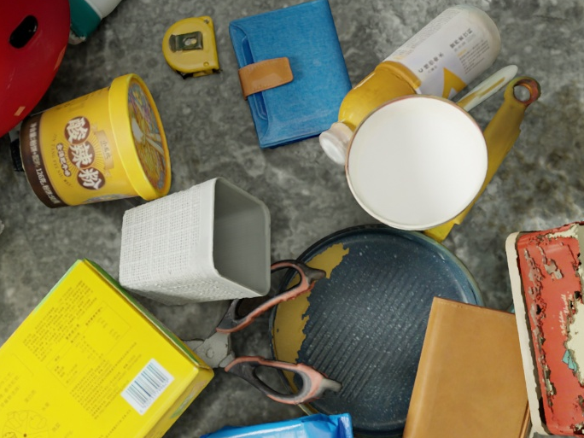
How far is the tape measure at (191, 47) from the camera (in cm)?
78.7
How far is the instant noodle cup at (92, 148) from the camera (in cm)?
74.7
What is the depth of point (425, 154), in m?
0.637
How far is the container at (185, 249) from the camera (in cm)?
71.3
